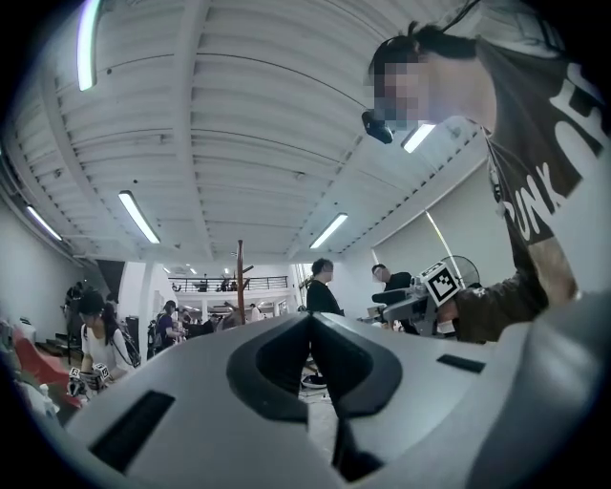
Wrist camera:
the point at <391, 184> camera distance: 2.27 m.
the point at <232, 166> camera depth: 1.49 m.
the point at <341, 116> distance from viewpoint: 1.22 m.
